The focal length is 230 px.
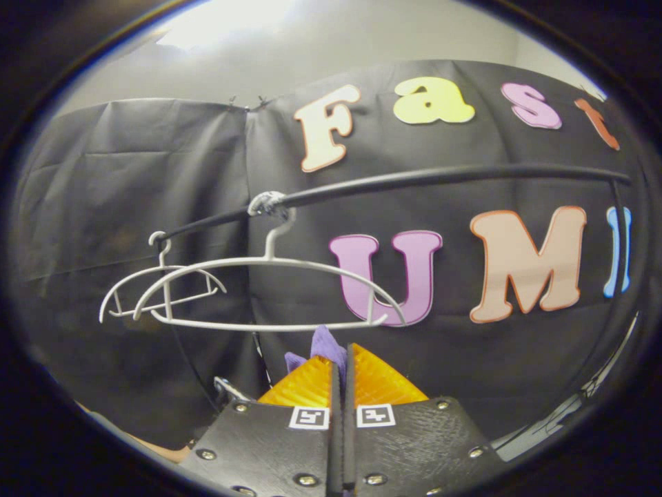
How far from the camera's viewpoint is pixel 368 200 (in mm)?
566

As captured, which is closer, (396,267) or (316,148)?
(396,267)

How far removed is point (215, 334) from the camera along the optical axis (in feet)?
2.163

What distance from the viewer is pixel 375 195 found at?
55.5 centimetres

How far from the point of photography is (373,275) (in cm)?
56.9

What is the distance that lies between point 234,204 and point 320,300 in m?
0.480

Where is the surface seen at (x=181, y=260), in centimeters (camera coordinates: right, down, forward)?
(-49.0, 4.1, 60.6)

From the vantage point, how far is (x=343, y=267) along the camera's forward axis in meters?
0.603

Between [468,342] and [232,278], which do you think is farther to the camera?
[232,278]

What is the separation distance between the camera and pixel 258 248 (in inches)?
29.06

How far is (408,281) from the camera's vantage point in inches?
20.70

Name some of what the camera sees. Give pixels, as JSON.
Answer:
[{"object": "bare white hanger", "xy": [269, 290]}, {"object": "dark rail", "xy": [435, 177]}, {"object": "black booth wall", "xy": [139, 172]}]

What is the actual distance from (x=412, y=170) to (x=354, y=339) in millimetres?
562

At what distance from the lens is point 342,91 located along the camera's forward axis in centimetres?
58.8

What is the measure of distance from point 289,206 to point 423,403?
237mm

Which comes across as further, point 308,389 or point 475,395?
point 475,395

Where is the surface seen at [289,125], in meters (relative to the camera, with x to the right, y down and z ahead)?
(-0.162, -0.527, 0.706)

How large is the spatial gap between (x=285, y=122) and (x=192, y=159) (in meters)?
0.383
